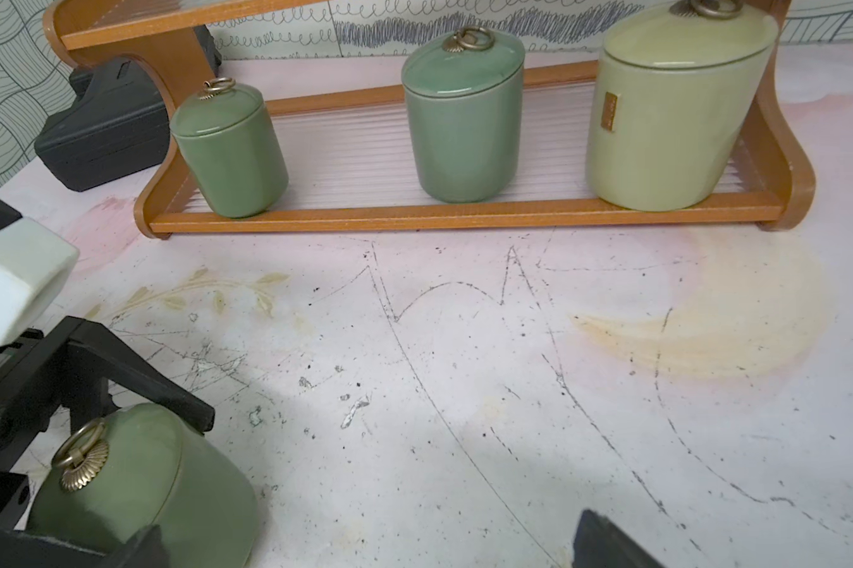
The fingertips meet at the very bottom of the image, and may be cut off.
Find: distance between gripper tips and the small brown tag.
It measures 25.7 cm.

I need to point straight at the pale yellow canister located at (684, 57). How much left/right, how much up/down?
The offset is 15.7 cm right and 9.5 cm up.

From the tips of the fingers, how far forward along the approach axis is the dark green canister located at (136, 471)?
Close to 6.7 cm.

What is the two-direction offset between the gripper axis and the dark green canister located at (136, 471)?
To line the gripper up with the dark green canister located at (136, 471) in its own frame, it should move 9.9 cm left and 5.1 cm down.

